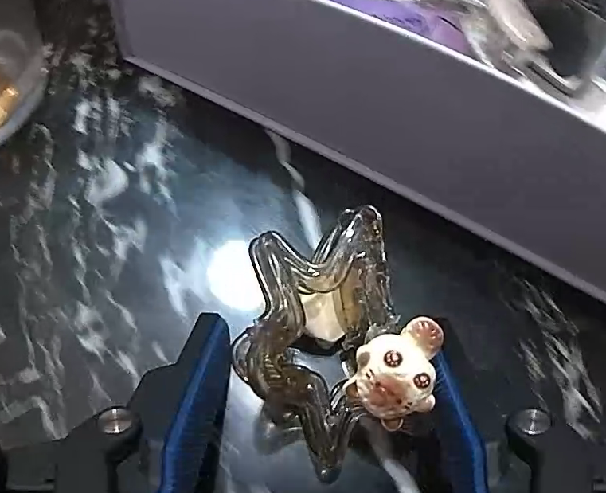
the spot at pixel 582,299 distance to camera: 14.1 centimeters
the spot at pixel 342,11 distance from lens: 11.7 centimeters
the spot at pixel 157,236 camera depth: 14.7 centimeters
farther object (the spot at pixel 156,475 | the spot at pixel 60,267): the spot at pixel 60,267
the spot at pixel 461,7 depth from viewpoint: 19.0 centimeters
straight-line distance the spot at pixel 582,299 to the spot at pixel 342,11: 11.7 centimeters
